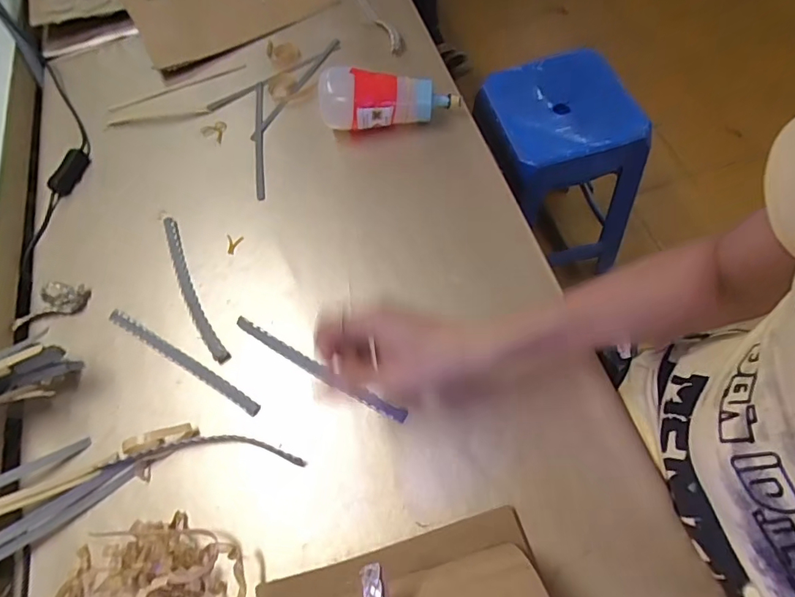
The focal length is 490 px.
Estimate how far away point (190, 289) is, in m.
0.511
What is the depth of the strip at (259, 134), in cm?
59.6
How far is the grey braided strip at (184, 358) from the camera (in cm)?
47.8
